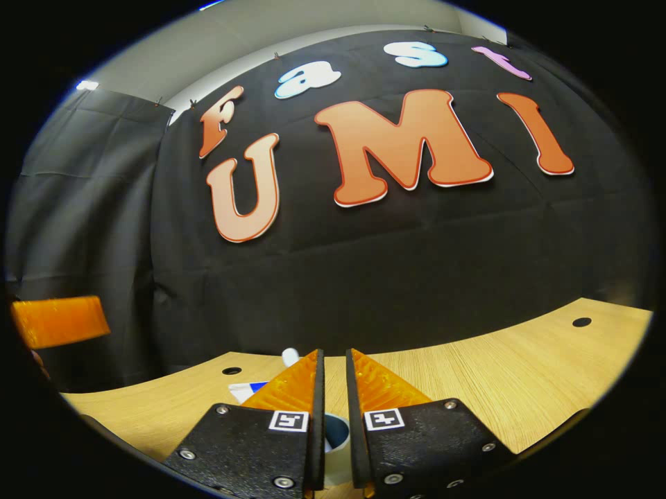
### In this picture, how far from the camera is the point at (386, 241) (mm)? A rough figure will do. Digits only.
448

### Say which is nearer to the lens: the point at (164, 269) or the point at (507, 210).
point at (507, 210)

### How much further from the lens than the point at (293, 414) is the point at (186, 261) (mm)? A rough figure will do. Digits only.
602

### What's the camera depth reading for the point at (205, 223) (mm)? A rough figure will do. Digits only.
643

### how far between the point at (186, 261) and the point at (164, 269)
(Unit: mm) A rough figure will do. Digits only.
113

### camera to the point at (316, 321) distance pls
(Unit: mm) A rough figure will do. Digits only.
518

